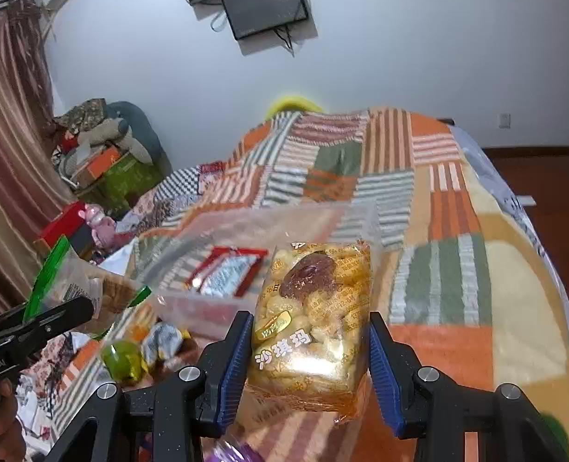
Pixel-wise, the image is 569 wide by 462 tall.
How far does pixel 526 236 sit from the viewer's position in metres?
0.255

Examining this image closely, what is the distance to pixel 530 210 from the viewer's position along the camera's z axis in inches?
39.60

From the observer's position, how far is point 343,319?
0.099 m

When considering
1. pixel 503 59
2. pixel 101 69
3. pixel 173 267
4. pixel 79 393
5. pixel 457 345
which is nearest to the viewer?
pixel 457 345

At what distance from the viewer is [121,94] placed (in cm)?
154.7

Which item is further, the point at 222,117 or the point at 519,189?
the point at 222,117

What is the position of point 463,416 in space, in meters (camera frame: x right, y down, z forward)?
(0.047, 0.049, 0.053)

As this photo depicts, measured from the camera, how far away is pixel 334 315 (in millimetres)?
101

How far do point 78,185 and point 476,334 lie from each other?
194.8cm

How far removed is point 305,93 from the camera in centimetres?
143.5

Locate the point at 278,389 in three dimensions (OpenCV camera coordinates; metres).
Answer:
(-0.003, 0.056, 0.091)

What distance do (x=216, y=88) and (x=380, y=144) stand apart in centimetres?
122.4

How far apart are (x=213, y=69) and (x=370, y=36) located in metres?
0.867

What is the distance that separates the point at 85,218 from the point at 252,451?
1.183 m

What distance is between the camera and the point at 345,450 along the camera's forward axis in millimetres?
155

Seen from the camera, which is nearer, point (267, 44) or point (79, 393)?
point (79, 393)

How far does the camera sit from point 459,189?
1.374 feet

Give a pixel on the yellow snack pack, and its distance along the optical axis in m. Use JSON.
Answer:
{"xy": [315, 319], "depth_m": 0.103}
